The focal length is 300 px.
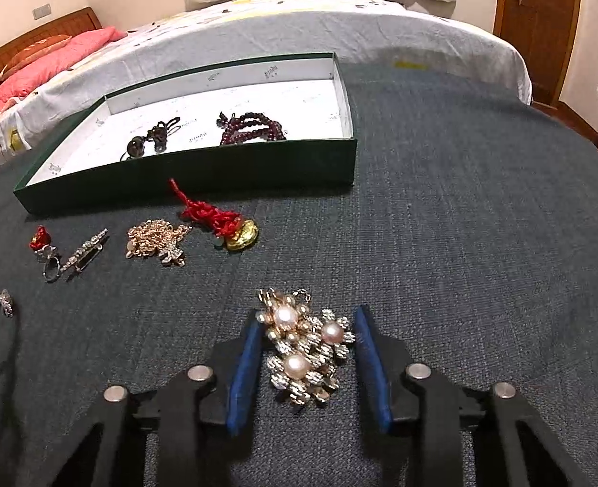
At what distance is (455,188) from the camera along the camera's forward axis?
0.177 meters

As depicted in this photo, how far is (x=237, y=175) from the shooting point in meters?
0.178

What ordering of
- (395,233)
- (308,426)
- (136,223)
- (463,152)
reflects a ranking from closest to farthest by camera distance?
(308,426) < (395,233) < (136,223) < (463,152)

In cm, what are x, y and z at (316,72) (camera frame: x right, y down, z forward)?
(1.9, -20.1, 30.4)

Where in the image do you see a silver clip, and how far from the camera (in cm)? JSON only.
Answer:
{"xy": [86, 254], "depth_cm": 16.1}

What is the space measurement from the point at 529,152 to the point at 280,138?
23.2 cm

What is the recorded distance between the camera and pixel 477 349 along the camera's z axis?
11.0cm

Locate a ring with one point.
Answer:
(51, 268)

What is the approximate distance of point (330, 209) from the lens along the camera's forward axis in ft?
0.563

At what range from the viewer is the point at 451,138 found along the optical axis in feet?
0.708

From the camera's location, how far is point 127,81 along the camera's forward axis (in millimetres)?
484

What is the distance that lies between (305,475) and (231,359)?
0.057 m

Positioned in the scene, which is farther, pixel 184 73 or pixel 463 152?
pixel 184 73

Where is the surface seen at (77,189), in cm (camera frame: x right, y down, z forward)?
(-18.1, -4.4, 18.6)

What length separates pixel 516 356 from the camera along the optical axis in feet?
0.338

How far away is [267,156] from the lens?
167 millimetres

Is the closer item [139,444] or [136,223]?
[139,444]

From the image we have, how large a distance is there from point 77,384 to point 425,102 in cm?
36.3

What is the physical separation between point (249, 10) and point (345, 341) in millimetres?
853
